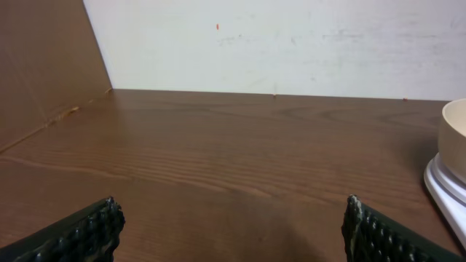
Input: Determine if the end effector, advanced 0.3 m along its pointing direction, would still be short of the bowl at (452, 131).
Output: No.
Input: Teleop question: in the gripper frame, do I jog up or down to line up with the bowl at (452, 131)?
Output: Down.
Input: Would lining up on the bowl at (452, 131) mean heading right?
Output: Yes.
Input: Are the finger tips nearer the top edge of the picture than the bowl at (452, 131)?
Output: No.
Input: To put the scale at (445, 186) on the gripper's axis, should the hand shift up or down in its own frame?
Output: Down.
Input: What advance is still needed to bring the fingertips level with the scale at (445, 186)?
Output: 0.147 m.
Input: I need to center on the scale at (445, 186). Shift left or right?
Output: Right.
